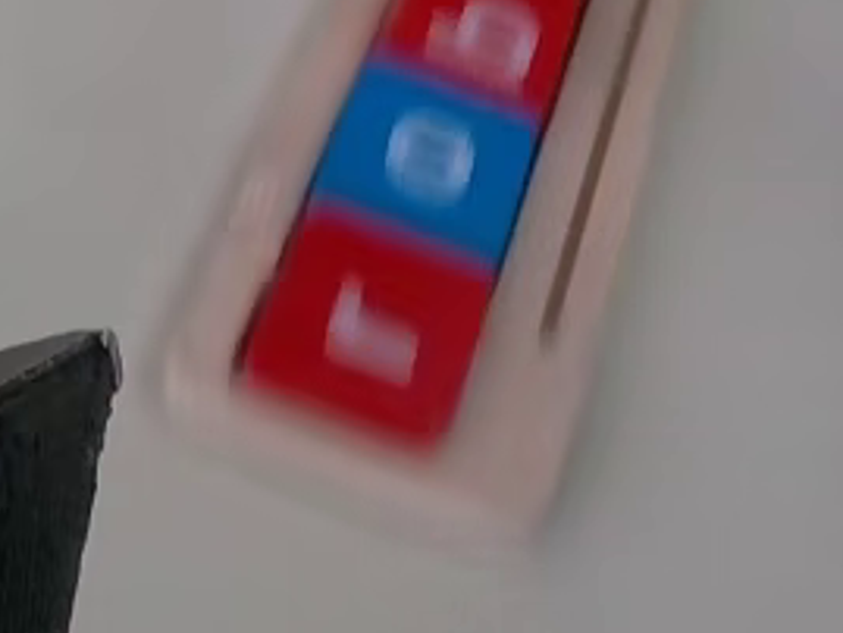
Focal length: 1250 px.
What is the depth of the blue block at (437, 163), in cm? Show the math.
Physical size ~ 3.0 cm
Edges: (338, 125), (522, 196)
Size in pixels = sqrt((522 - 338)**2 + (196 - 125)**2) = 197 px
Depth = focal length * physical size / size in pixels = 1250 * 3.0 / 197 = 19.0 cm
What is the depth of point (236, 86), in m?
0.20
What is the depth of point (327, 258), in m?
0.17
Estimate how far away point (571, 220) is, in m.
0.19
